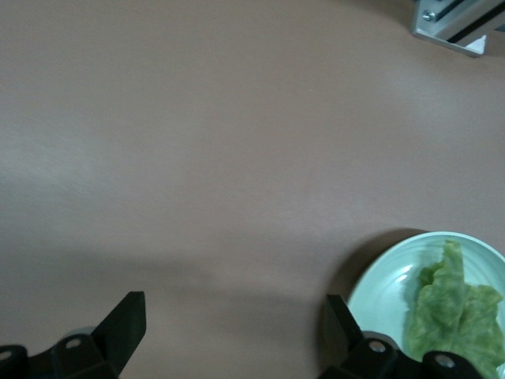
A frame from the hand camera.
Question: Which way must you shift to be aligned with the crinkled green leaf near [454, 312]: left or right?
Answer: Right.

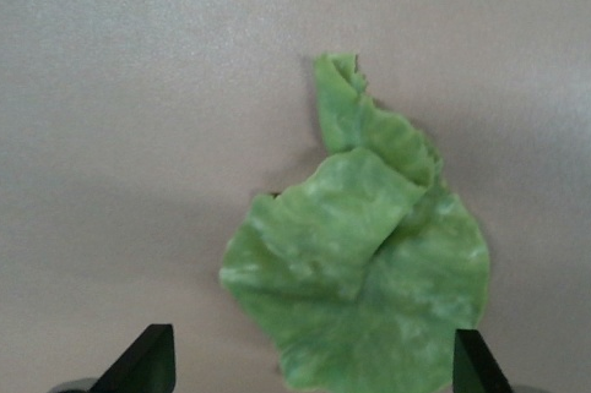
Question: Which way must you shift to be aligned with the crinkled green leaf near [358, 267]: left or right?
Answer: Right.

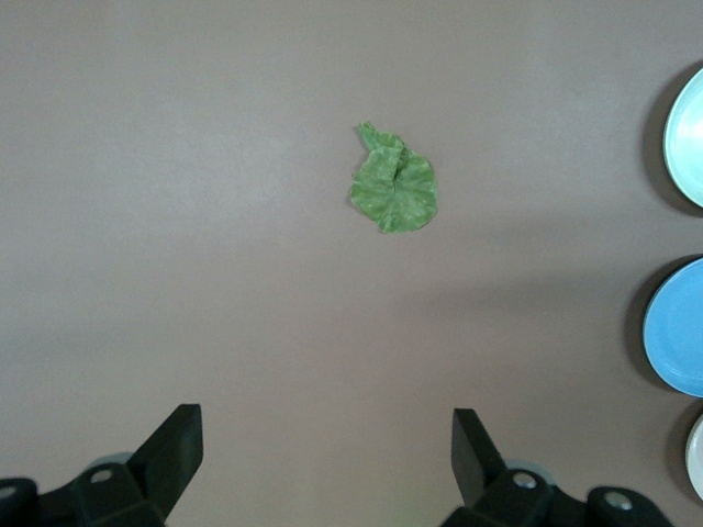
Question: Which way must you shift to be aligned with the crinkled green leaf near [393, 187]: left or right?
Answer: Right.

